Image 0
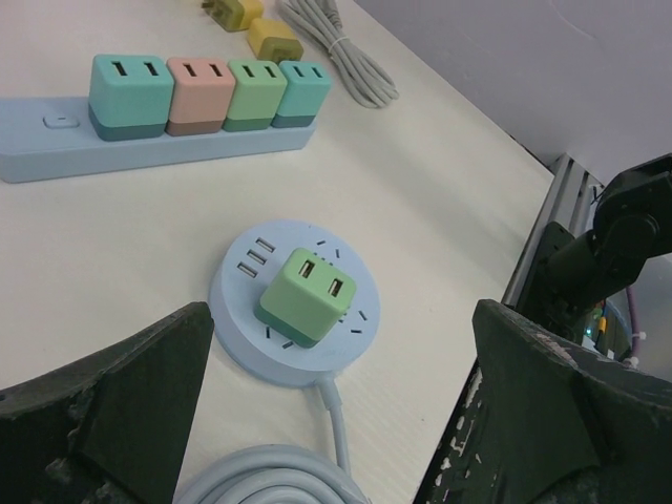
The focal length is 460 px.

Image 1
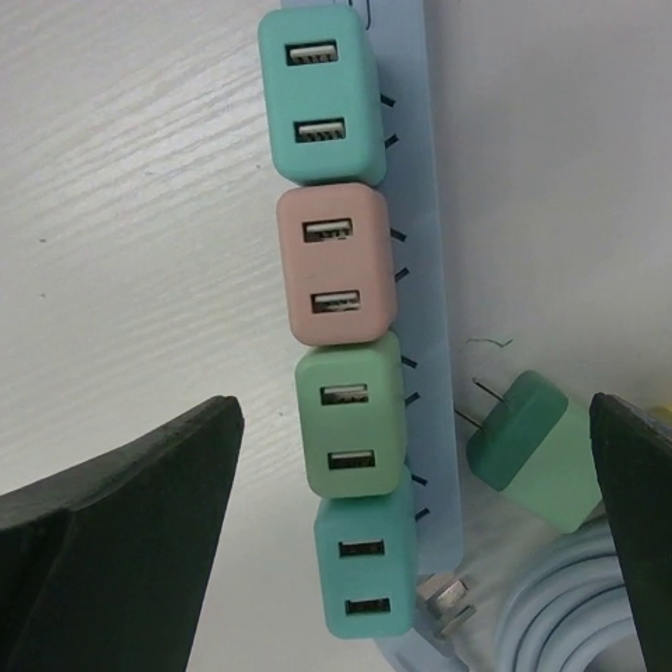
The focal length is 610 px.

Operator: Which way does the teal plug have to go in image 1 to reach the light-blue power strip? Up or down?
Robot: Down
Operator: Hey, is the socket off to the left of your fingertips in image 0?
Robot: Yes
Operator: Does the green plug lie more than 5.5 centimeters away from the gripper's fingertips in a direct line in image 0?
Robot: Yes
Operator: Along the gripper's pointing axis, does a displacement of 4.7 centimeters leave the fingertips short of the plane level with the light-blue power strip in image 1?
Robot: Yes
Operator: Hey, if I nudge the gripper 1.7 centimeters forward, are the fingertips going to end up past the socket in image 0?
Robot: No
